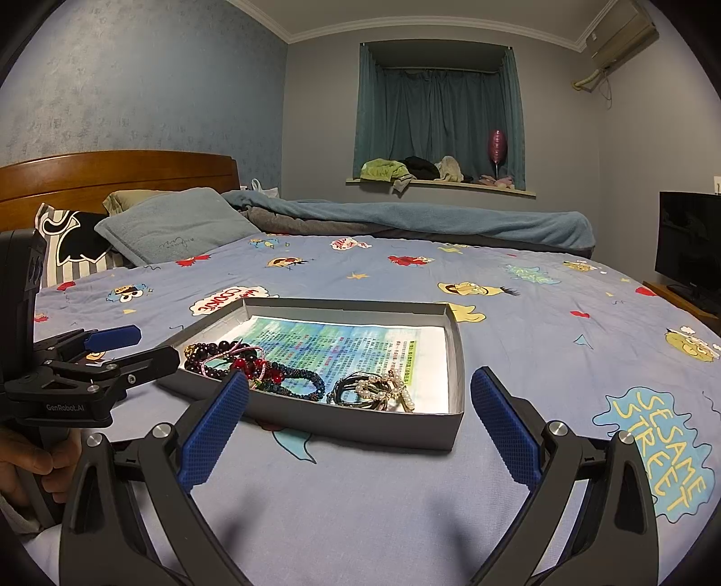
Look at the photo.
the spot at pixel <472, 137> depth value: 2.34 meters.
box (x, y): <361, 424>
